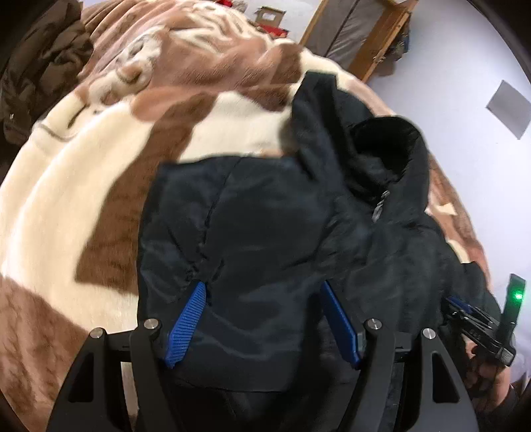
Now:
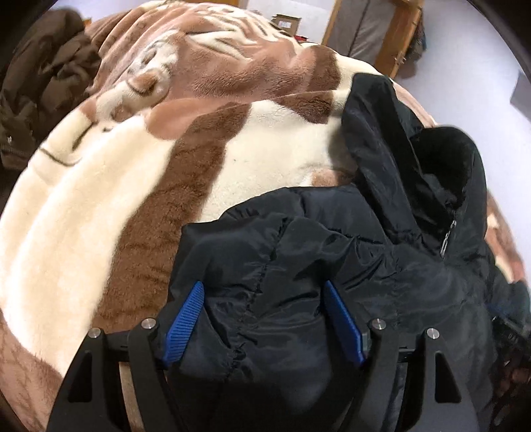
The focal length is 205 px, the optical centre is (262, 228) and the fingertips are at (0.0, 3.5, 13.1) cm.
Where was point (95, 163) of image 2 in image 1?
[88, 139]
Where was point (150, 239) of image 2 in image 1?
[131, 192]
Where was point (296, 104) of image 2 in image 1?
[257, 95]
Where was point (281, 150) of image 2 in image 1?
[238, 132]
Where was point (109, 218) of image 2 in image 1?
[100, 179]
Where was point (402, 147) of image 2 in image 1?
[338, 130]
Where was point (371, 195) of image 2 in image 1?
[305, 166]
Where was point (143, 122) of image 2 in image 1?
[128, 107]
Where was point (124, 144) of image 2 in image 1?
[112, 124]
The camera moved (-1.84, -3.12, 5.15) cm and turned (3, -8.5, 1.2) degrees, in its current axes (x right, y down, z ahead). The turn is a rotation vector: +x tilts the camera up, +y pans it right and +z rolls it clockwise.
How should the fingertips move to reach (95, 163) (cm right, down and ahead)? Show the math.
In image 1: (88, 139)
Lens distortion: too large to triangulate
Depth ≈ 14.8 cm
Right of the camera ≈ -17.0 cm
Down from the camera ≈ -6.6 cm
From the fingertips = (right, down, depth) - fingertips = (-17.0, -6.6, 14.8) - (0.0, 3.5, 13.1) = (-17.0, -10.1, 1.7) cm
Is that point where the fingertips would close? no
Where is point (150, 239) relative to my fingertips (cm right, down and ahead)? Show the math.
In image 1: (131, 192)
Lens distortion: too large to triangulate
Depth ≈ 13.7 cm
Right of the camera ≈ -8.4 cm
Down from the camera ≈ 0.8 cm
From the fingertips = (right, down, depth) - fingertips = (-8.4, 0.8, 13.7) - (0.0, 3.5, 13.1) = (-8.4, -2.7, 0.6) cm
Is that point where the fingertips would close? no
